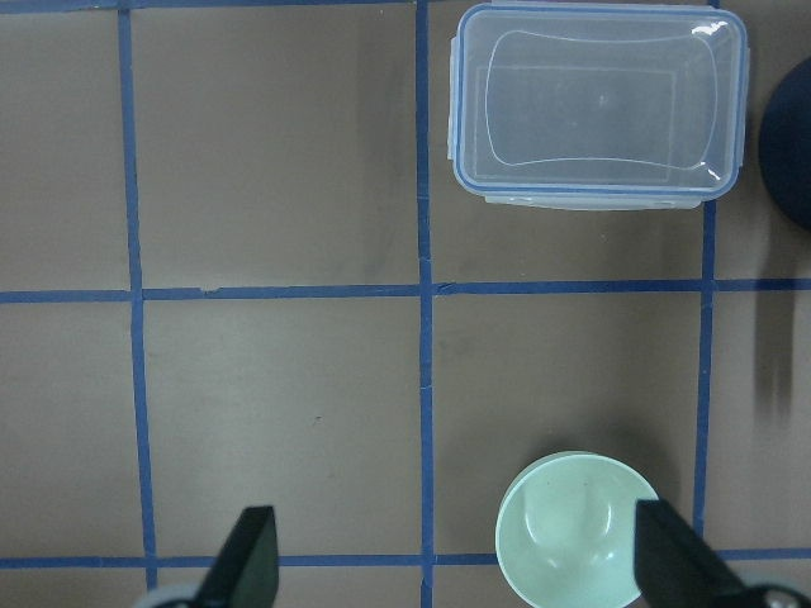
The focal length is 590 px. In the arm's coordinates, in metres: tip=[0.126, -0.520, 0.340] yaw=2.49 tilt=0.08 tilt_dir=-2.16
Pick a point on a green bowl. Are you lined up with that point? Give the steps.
Green bowl: pixel (577, 530)
Spot straight below the gripper: (426, 360)
Error right in the image: about 0.125 m
Error up in the image: about -0.149 m
Image right, in the arm's axes = (cos(yaw), sin(yaw)) = (cos(2.49), sin(2.49)) = (-0.795, 0.606)
Image up, in the arm's axes = (-sin(yaw), cos(yaw)) = (-0.606, -0.795)
Move = error right * image right + error up * image up = 0.125 * (-0.795, 0.606) + (-0.149) * (-0.606, -0.795) = (-0.009, 0.194) m
Goal = tip + move = (0.126, -0.520) + (-0.009, 0.194) = (0.117, -0.326) m
Length of the move = sqrt((-0.009)^2 + 0.194^2) = 0.194 m
Lined up (within 0.02 m)? 0.194 >= 0.02, so no
